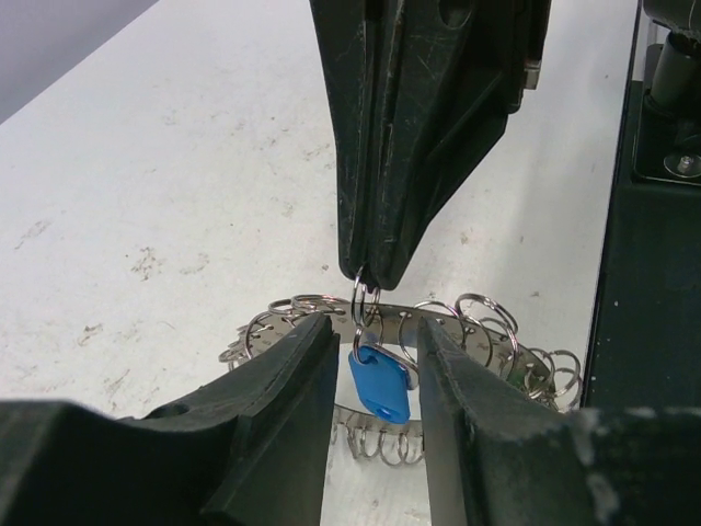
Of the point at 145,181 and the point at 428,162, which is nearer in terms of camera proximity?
the point at 428,162

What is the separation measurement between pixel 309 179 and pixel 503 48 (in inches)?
12.30

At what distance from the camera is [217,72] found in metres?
0.598

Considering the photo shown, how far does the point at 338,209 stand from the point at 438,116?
1.57 inches

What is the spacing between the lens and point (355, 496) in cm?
26.3

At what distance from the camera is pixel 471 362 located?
3.86 inches

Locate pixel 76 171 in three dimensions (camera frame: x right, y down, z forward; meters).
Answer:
(-0.289, -0.097, 0.525)

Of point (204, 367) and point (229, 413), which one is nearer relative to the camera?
point (229, 413)

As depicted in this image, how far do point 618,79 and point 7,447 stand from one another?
53.2 centimetres

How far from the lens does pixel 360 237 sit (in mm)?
144

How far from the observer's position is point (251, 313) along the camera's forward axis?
35.8 cm

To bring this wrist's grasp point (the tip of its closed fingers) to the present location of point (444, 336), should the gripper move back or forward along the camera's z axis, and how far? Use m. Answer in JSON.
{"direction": "back", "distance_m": 0.033}

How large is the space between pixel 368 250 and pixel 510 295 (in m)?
0.206

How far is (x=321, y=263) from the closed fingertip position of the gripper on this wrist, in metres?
0.227

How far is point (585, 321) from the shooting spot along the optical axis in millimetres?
296

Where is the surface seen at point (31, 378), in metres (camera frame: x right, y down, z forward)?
(-0.234, 0.085, 0.364)

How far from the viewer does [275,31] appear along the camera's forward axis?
640 millimetres

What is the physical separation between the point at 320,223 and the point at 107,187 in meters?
0.240

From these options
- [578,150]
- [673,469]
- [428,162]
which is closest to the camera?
[673,469]

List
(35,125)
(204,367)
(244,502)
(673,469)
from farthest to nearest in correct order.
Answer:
(35,125)
(204,367)
(244,502)
(673,469)

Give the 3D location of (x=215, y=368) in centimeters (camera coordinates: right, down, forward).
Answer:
(-9.3, 7.3, 33.5)

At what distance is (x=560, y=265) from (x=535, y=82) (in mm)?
193

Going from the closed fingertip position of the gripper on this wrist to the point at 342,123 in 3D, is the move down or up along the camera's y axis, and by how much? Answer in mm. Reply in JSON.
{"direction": "up", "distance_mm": 58}

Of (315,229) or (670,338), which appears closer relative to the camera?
(670,338)

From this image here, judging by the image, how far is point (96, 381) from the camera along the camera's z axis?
1.147 feet

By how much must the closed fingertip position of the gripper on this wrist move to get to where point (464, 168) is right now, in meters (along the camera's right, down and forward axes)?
(0.033, -0.052, 0.014)

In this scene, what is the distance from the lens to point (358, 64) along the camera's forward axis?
0.128 metres
